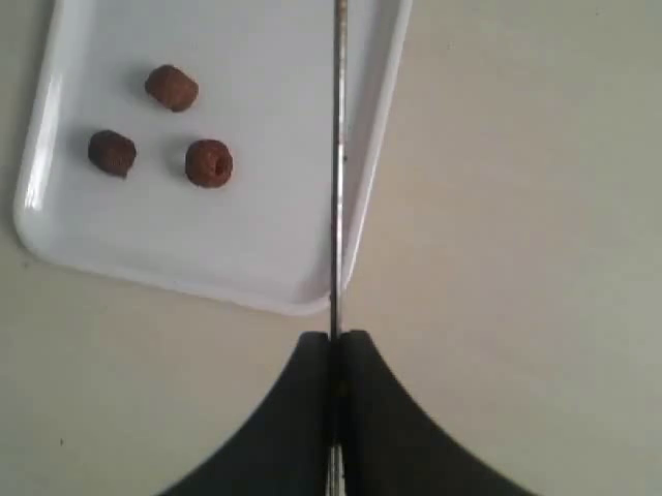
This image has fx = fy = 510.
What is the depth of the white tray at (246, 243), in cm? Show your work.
True size ~ 17.1 cm
Edges: (25, 149), (330, 157)
Size in the image = sqrt((330 - 25)**2 + (157 - 149)**2) = 305 px
Depth = focal length * true size / size in the image = 510 * 17.1 / 305 = 28.6 cm
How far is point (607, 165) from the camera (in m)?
0.27
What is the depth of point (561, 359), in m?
0.28
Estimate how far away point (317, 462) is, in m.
0.07
